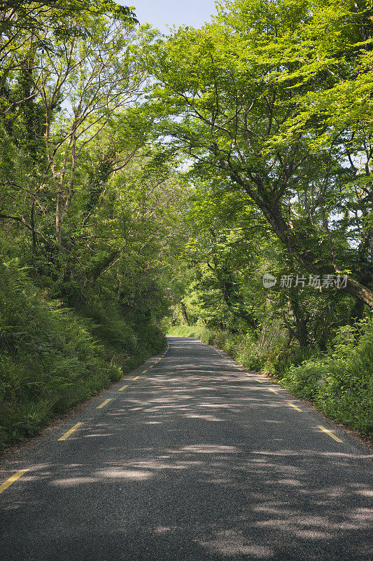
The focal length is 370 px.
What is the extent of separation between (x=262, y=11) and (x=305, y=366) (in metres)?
10.5

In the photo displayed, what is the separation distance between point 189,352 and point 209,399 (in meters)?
16.0

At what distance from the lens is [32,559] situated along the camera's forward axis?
9.51 feet

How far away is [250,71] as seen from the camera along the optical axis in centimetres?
1049

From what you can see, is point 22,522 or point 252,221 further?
point 252,221

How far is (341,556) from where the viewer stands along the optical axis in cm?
295

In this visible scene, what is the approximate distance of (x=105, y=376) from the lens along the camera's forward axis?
37.1 feet

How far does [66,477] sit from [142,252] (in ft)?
46.1

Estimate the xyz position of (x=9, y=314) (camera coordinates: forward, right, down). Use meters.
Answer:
(8.42, -4.01, 0.77)

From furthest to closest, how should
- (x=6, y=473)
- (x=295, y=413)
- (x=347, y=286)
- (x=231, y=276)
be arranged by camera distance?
(x=231, y=276) > (x=347, y=286) > (x=295, y=413) > (x=6, y=473)

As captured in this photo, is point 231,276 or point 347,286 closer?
point 347,286

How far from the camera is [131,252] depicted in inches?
672

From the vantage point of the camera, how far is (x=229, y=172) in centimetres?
1229

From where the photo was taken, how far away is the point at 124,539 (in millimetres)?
3164

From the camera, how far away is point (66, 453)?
5266mm

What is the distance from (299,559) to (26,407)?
5.34 m

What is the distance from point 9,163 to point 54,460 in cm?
1134

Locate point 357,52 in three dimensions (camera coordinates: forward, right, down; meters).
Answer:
(10.33, 4.76, -6.32)

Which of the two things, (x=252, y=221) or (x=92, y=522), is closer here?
(x=92, y=522)

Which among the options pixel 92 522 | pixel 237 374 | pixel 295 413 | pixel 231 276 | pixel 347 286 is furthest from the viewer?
pixel 231 276

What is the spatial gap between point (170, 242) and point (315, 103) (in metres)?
11.2

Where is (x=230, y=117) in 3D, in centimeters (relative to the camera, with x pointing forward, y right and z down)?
(1362, 161, -595)

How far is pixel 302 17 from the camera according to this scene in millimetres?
11398
